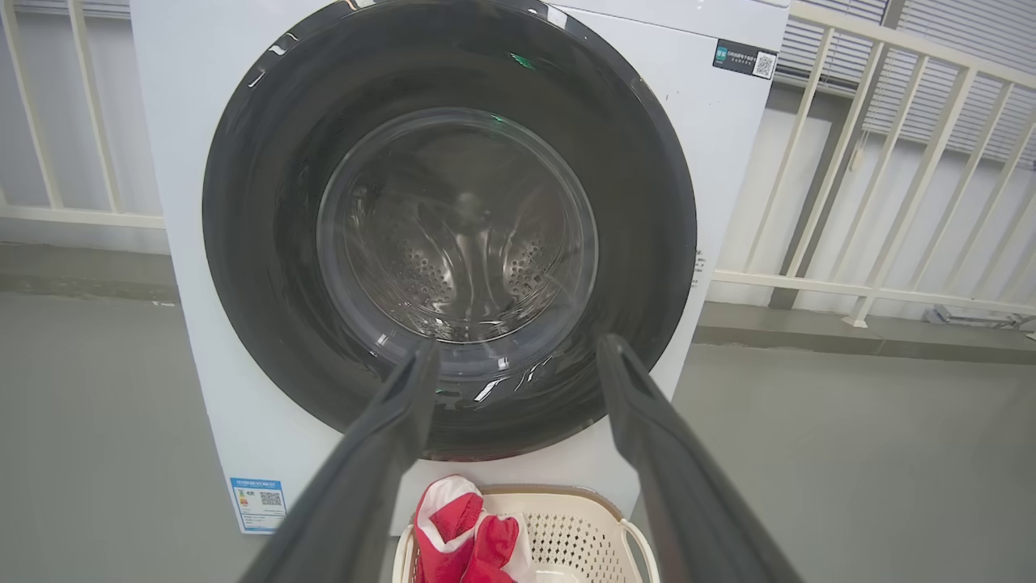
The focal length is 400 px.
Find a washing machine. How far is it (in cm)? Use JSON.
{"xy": [451, 164], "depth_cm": 41.0}
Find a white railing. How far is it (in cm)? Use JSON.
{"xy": [836, 23], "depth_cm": 105.0}
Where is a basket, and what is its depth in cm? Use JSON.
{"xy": [577, 525], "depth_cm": 54.6}
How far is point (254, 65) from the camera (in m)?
0.32
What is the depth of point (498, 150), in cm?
39.8
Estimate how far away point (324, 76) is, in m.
0.32
